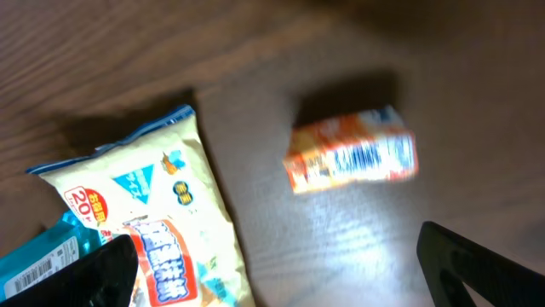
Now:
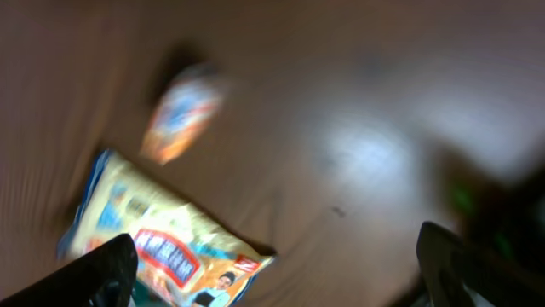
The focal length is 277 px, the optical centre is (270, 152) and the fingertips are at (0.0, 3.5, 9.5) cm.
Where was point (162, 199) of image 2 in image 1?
[214, 202]
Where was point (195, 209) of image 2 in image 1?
[235, 233]
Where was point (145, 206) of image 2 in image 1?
[189, 198]
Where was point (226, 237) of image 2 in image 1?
[244, 282]
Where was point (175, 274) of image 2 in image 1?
[156, 286]
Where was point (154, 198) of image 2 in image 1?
[207, 197]
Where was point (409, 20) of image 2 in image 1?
out of view
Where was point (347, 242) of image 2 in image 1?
out of view
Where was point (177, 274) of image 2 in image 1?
[158, 287]
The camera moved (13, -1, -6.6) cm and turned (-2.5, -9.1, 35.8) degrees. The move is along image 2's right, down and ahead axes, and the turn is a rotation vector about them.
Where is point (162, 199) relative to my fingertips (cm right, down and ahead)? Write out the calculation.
Match in image 1: (214, 202)
Lens distortion: small
Corrected for the turn = (214, 202) rotated by (2.5, 9.1, -35.8) degrees = (291, 200)
Shift in x = 291 - 162 = 129 px
Pixels from centre = 291 - 270 = 21 px
Depth = (focal length · move right - pixels from centre · move ahead) / shift = (277 · 13 - 21 · (-6.6)) / 129 = (3601 - (-138.6)) / 129 = 3739.6 / 129 = 29.0 cm
Right of the camera = (x - centre x) · depth / focal length = (162 - 270) · 29.0 / 277 = -11.3 cm
Down from the camera = (y - centre y) · depth / focal length = (199 - 152) · 29.0 / 277 = 4.9 cm
From the fingertips = (right, down, depth) - fingertips = (-11.3, 4.9, 29.0) - (0.0, 3.5, 9.5) = (-11.3, 1.4, 19.5) cm
If I closed now, would that point be between the fingertips? no
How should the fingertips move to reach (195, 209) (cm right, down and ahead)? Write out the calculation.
Match in image 1: (235, 233)
Lens distortion: small
Corrected for the turn = (235, 233) rotated by (2.5, 9.1, -35.8) degrees = (327, 213)
Shift in x = 327 - 195 = 132 px
Pixels from centre = 327 - 270 = 57 px
Depth = (focal length · move right - pixels from centre · move ahead) / shift = (277 · 13 - 57 · (-6.6)) / 132 = (3601 - (-376.2)) / 132 = 3977.2 / 132 = 30.1 cm
Right of the camera = (x - centre x) · depth / focal length = (195 - 270) · 30.1 / 277 = -8.1 cm
Down from the camera = (y - centre y) · depth / focal length = (209 - 152) · 30.1 / 277 = 6.2 cm
From the fingertips = (right, down, depth) - fingertips = (-8.1, 6.2, 30.1) - (0.0, 3.5, 9.5) = (-8.1, 2.7, 20.6) cm
If I closed now, would that point be between the fingertips? no
